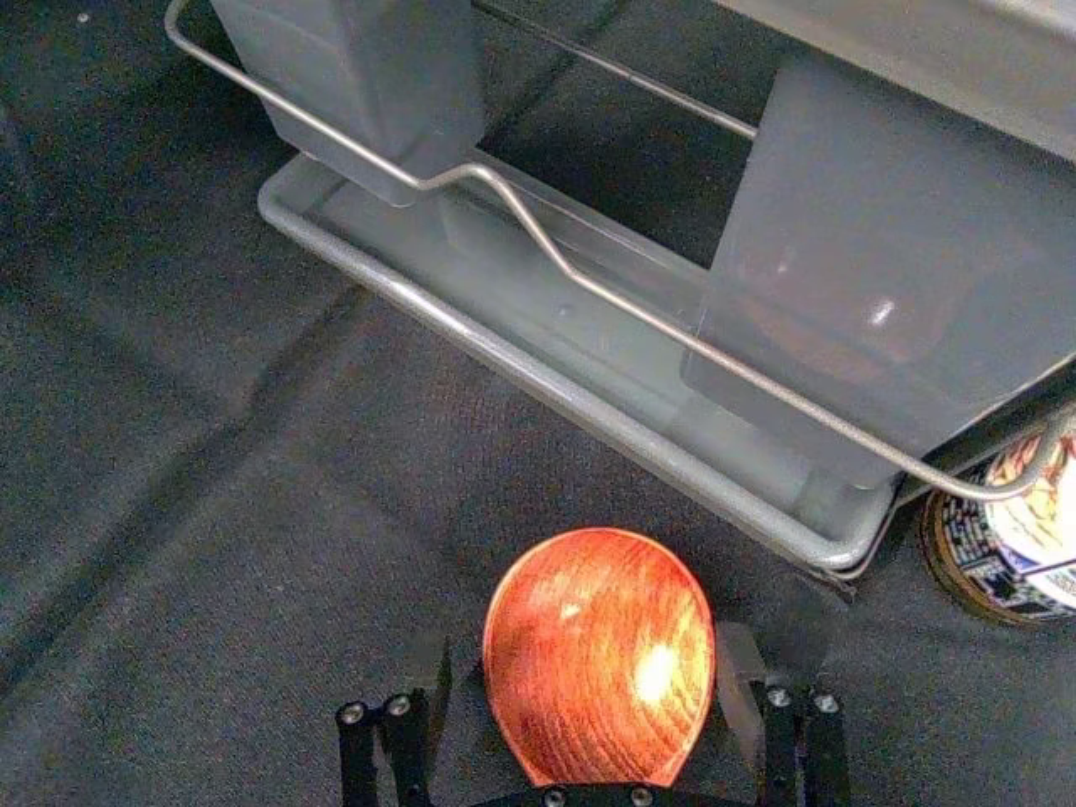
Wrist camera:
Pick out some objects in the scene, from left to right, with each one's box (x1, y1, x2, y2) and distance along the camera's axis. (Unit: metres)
- metal dish rack: [165, 0, 1071, 578], 0.240 m
- gray plastic container: [212, 0, 484, 207], 0.166 m
- gray plastic tray: [259, 153, 893, 572], 0.235 m
- gray plastic container: [683, 57, 1076, 488], 0.103 m
- tin can: [920, 434, 1076, 625], 0.159 m

